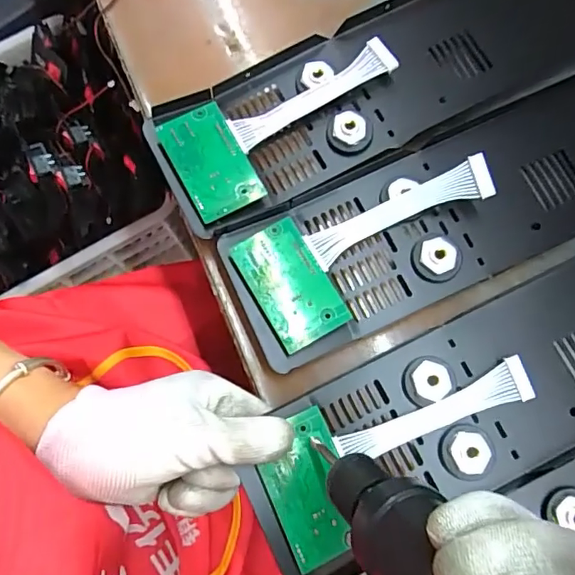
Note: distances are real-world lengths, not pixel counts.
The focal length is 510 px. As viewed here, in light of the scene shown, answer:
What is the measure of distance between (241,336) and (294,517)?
0.362ft

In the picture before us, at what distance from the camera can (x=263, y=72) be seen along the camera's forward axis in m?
0.35

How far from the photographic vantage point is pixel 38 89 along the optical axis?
0.85 meters

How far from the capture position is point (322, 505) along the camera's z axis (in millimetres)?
274

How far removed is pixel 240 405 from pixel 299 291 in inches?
2.97

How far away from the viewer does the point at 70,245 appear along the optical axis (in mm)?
806

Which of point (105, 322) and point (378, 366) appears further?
point (105, 322)

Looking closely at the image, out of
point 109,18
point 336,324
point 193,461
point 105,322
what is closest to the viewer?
point 193,461

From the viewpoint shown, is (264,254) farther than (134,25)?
No

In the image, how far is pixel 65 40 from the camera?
0.85m

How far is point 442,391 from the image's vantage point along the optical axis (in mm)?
292

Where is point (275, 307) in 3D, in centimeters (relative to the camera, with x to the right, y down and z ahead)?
(-0.7, 1.2, 30.1)

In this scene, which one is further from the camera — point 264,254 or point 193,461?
point 264,254

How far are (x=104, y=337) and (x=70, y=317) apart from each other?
1.67 inches

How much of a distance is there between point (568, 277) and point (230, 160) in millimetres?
223

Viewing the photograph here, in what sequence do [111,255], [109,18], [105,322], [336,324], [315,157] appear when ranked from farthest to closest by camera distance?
[111,255]
[105,322]
[109,18]
[315,157]
[336,324]

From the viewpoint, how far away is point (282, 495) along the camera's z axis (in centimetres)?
27.4

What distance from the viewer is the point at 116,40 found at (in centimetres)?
38.7

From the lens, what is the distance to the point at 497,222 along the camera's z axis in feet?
1.07

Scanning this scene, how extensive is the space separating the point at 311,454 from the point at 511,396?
0.12 metres

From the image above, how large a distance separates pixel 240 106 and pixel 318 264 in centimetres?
13.6

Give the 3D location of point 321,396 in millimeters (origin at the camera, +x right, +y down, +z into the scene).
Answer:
(20, 65, 300)

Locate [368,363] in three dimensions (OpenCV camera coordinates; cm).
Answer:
(4.9, 4.6, 30.4)
